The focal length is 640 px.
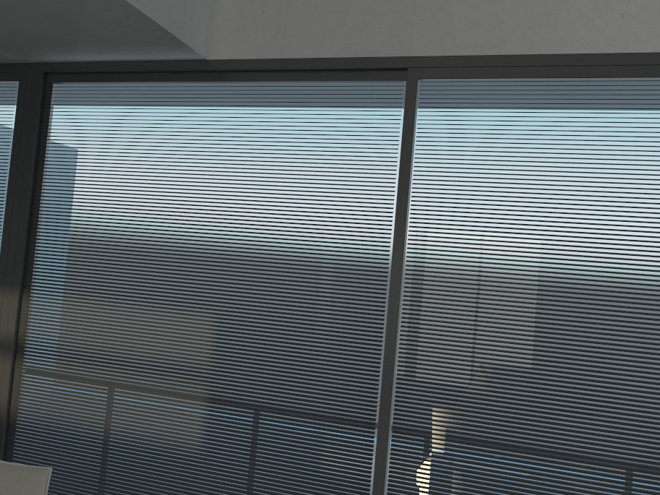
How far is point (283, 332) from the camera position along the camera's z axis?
2897 millimetres

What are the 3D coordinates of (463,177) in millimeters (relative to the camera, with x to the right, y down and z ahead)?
(555, -293, 2677)

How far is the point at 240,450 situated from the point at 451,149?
1.62 m

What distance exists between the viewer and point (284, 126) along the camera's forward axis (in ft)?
9.60

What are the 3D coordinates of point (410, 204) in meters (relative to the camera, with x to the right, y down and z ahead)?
(0.34, -0.18, 2.74)

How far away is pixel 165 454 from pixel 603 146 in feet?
7.70

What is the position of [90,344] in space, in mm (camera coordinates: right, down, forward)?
(-1179, 477, 3155)

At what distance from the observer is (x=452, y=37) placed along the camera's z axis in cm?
273

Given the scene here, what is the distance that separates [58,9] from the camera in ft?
8.49

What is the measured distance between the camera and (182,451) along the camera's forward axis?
117 inches

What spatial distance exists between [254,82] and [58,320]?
1.56m

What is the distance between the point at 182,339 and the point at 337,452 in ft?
2.95

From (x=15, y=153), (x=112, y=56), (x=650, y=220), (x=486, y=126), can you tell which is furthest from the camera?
(x=15, y=153)

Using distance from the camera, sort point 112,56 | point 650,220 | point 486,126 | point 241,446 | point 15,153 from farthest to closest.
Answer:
1. point 15,153
2. point 112,56
3. point 241,446
4. point 486,126
5. point 650,220

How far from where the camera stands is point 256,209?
2938 millimetres

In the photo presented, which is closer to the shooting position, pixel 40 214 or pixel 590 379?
pixel 590 379

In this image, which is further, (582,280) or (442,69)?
(442,69)

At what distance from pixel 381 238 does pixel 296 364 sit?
0.68 metres

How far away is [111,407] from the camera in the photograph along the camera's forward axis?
3.09 meters

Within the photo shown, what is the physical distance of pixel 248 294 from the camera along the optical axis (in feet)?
9.70

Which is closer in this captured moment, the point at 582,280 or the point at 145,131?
the point at 582,280

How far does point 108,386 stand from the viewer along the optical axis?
310 cm

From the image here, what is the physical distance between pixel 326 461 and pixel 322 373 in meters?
0.37
